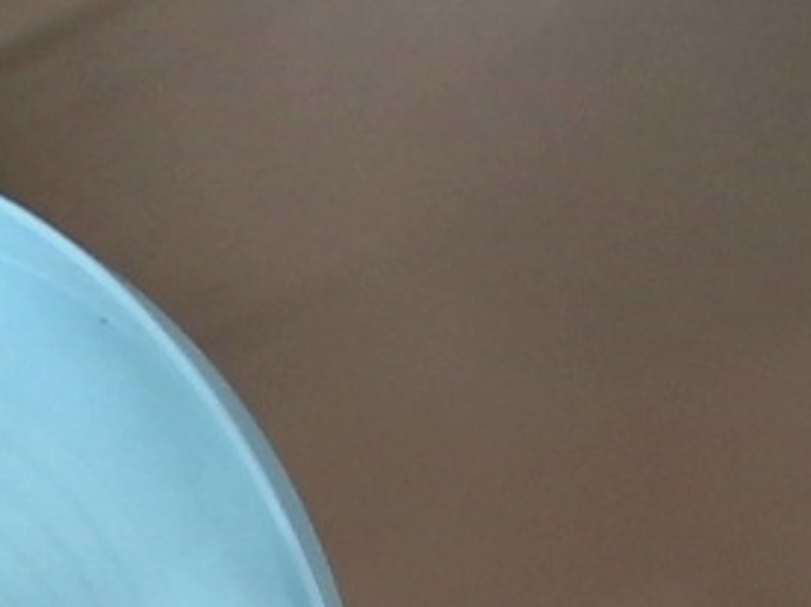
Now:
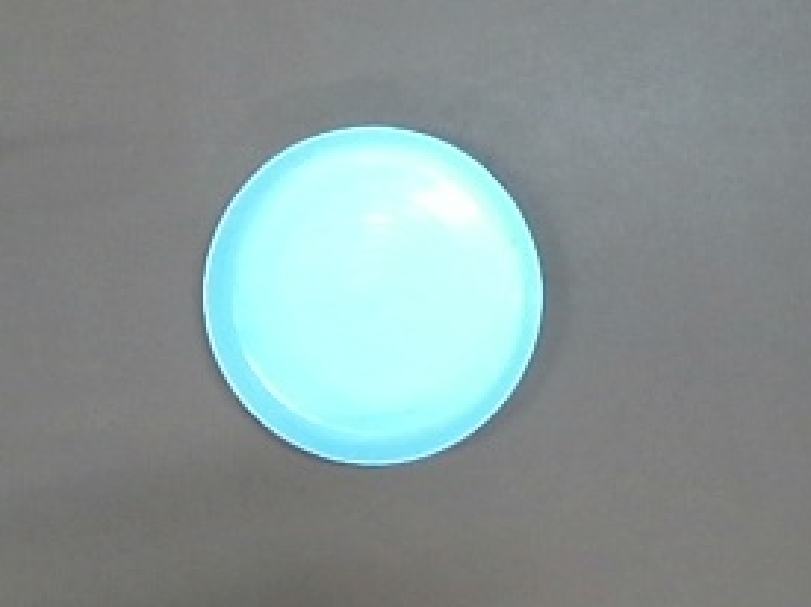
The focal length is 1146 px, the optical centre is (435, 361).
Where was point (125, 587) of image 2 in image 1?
[456, 414]
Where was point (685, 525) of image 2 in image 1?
out of view
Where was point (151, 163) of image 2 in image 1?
out of view
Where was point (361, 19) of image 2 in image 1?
out of view
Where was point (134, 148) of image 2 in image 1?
out of view
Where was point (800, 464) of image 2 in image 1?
out of view
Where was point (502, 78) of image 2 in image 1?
out of view
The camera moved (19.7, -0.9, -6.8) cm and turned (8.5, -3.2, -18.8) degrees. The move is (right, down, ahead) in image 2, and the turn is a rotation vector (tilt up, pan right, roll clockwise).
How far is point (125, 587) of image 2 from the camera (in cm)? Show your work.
Same point in image 1: (456, 414)
Lens distortion: small
Without the rotation = (456, 414) rotated by (-8.5, 3.2, 18.8) degrees = (473, 599)
Parallax in x = 473 - 125 = 348 px
Pixels from centre = 473 - 435 = 38 px
Depth = (focal length * move right - pixels from centre * move ahead) / parallax = (1146 * 19.7 - 38 * (-6.8)) / 348 = (22576.2 - (-258.4)) / 348 = 22834.6 / 348 = 65.6 cm
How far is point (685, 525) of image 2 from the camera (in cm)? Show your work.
Same point in image 1: out of view, so can't triangulate
Estimated depth ≈ 64.9 cm
